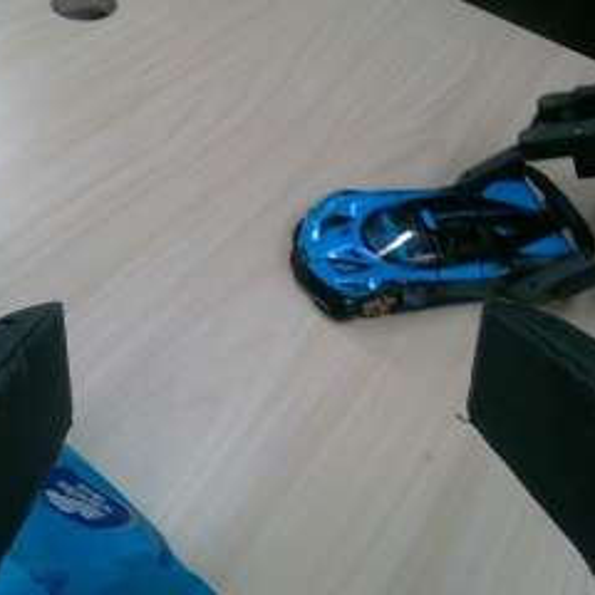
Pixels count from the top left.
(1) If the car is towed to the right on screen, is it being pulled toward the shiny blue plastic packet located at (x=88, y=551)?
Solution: no
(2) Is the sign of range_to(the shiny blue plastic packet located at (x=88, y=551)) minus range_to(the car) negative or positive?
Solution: negative
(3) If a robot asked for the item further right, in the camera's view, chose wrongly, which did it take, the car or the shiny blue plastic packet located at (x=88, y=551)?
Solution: the shiny blue plastic packet
